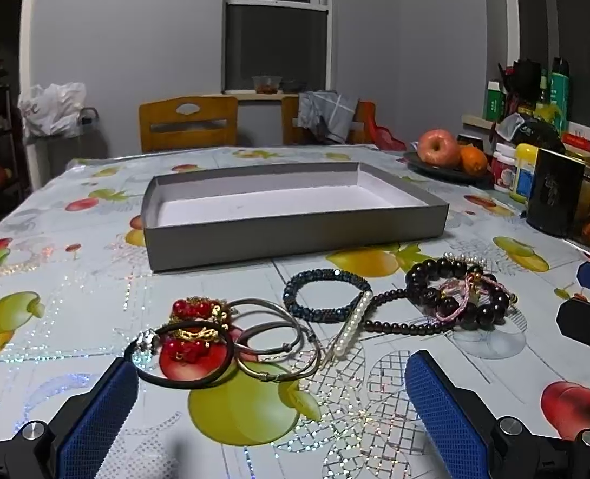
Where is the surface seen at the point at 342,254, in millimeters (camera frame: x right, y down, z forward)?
(41, 13, 286)

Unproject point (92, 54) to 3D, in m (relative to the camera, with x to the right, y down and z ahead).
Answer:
(-0.862, -0.840, 1.102)

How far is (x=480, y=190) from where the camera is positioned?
566mm

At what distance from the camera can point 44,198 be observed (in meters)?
0.435

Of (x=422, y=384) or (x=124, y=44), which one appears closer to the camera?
(x=422, y=384)

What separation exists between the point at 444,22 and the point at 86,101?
5.255ft

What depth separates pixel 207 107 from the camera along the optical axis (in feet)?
4.170

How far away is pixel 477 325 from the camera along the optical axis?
19.6 centimetres

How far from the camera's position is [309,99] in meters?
1.331

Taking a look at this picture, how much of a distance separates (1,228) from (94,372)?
0.347 meters

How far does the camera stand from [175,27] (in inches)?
46.30

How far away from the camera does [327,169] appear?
0.467 m

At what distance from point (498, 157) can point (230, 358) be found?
2.157ft

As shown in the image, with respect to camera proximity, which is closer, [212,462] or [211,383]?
[212,462]

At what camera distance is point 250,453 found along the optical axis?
0.114m

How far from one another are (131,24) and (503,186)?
1491mm

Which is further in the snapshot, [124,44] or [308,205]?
[124,44]

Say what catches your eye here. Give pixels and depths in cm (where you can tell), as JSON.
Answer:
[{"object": "shallow grey tray", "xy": [294, 232], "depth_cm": 26.8}, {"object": "pearl strand", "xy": [351, 322]}, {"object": "dark blue beaded bracelet", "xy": [326, 295]}]
